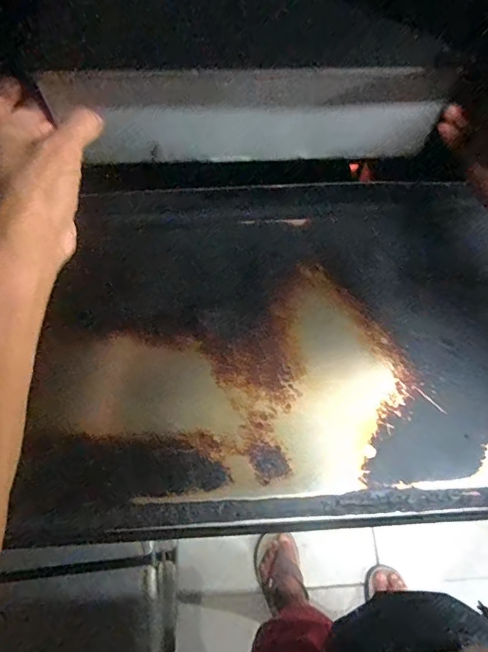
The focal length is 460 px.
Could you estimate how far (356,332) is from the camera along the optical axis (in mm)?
410

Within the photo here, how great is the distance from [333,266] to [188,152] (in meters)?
0.18

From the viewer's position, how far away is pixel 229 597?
1.17 meters

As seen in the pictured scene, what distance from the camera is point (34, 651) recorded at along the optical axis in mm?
590

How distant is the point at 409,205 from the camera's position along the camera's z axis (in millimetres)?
471

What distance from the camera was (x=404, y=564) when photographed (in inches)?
48.11

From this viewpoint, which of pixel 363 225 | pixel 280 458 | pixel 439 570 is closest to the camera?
pixel 280 458

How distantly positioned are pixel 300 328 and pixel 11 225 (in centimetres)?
23.9

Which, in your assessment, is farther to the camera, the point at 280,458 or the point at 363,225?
the point at 363,225

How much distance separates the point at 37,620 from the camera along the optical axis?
1.990ft

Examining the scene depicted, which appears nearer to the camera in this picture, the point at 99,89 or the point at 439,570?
the point at 99,89

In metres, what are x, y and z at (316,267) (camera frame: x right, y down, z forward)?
(0.068, -0.055, 0.433)

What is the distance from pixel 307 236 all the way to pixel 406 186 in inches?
4.82

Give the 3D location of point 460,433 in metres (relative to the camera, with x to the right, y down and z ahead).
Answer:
(0.173, 0.086, 0.371)

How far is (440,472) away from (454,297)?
16.4 cm

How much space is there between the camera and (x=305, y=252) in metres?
0.44

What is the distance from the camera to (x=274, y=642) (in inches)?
24.18

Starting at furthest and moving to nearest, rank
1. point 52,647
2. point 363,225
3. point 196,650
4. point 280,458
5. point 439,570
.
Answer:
point 439,570 > point 196,650 > point 52,647 > point 363,225 > point 280,458

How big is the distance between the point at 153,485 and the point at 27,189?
22.8 centimetres

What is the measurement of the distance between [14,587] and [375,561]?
0.93 metres

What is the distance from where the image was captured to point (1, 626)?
58.1cm

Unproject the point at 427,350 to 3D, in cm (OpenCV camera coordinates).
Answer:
(16.1, 2.1, 40.5)

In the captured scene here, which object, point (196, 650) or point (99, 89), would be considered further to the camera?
point (196, 650)
